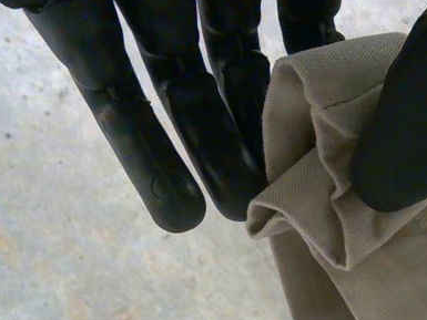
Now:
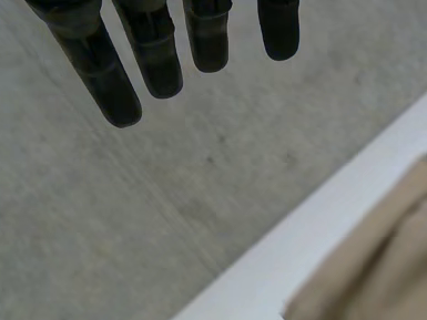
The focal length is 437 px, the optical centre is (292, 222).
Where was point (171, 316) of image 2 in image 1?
out of view
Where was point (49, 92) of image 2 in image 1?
[267, 276]
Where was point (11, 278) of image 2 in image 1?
out of view
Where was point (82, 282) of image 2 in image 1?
out of view
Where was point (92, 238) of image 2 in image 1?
out of view
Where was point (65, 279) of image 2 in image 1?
out of view
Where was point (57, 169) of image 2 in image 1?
out of view
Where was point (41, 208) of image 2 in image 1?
out of view
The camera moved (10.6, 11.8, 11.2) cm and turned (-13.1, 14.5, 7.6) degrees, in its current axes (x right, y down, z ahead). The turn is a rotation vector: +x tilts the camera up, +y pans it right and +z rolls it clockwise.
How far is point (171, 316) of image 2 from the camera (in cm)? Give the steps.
In image 1: out of view, so can't triangulate
Depth ~ 65.9 cm
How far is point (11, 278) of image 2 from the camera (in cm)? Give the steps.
In image 1: out of view, so can't triangulate
Depth ~ 56.8 cm
